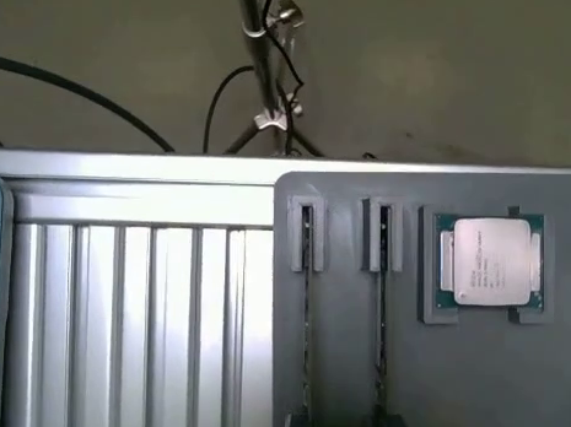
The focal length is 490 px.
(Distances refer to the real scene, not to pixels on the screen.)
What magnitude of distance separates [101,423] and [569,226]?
0.262 m

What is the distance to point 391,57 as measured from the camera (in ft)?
3.743

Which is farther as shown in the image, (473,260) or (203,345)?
(203,345)

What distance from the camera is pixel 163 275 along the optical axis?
25.4 centimetres

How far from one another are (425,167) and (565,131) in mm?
1059

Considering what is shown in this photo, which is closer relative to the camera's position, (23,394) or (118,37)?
(23,394)

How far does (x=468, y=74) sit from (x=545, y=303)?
1026 millimetres

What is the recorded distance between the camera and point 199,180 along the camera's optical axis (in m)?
0.256

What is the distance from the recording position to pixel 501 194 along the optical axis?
0.795 ft

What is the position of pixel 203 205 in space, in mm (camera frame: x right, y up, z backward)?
(-43, 4, -255)

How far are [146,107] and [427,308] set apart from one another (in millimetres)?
1029

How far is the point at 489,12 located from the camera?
1152mm

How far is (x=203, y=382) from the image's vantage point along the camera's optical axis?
0.815 ft

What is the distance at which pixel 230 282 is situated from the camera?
25.4cm

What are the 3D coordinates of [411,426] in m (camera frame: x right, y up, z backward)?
(0.064, -0.107, -0.233)

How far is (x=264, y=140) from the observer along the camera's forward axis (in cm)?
102.6

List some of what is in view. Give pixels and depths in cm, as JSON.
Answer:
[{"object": "grey plastic tray", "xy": [344, 318], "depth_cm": 23.8}, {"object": "ram", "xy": [381, 318], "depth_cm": 23.2}, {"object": "ribbed table", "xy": [138, 355], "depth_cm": 25.0}, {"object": "processor", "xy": [489, 263], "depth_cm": 22.6}]

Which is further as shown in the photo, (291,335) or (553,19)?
(553,19)
